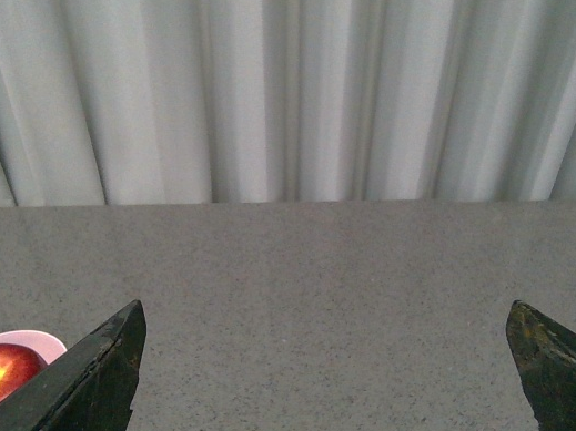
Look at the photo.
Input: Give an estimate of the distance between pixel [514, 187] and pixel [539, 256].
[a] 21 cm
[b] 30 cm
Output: [a]
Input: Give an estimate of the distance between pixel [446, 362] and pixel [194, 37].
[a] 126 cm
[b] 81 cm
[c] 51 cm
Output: [c]
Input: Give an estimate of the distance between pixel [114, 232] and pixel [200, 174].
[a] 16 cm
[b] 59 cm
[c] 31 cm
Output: [a]
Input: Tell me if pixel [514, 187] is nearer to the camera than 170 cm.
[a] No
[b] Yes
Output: [b]
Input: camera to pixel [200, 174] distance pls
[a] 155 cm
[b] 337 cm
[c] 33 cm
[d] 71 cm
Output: [d]
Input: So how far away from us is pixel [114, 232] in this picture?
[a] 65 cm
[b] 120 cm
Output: [a]
